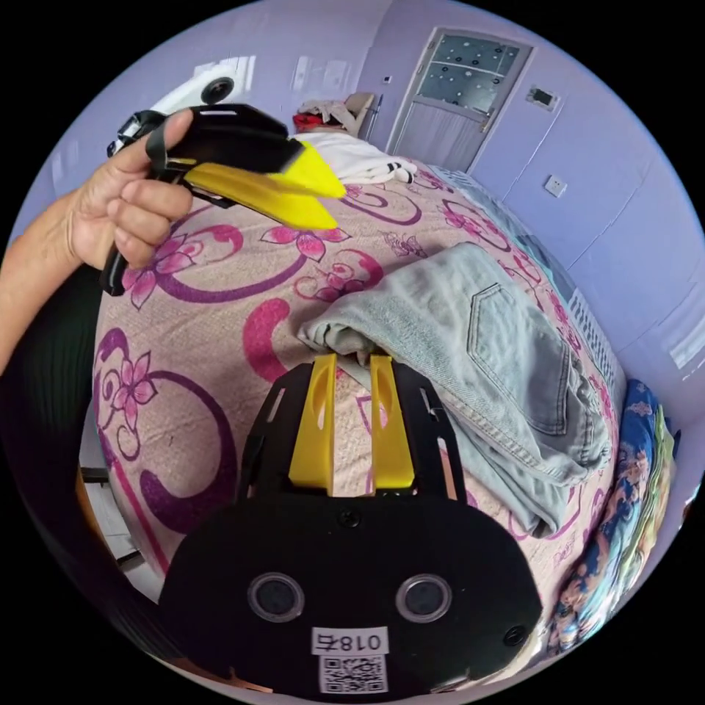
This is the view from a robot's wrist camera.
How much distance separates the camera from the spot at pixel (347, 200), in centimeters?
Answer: around 34.2 centimeters
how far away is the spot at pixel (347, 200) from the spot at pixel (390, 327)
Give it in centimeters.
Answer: around 34.5 centimeters
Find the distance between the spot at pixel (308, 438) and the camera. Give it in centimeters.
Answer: around 7.3 centimeters
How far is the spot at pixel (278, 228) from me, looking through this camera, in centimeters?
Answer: around 25.6 centimeters
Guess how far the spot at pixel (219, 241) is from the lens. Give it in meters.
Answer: around 0.217 meters
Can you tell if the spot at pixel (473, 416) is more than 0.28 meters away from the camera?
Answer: no
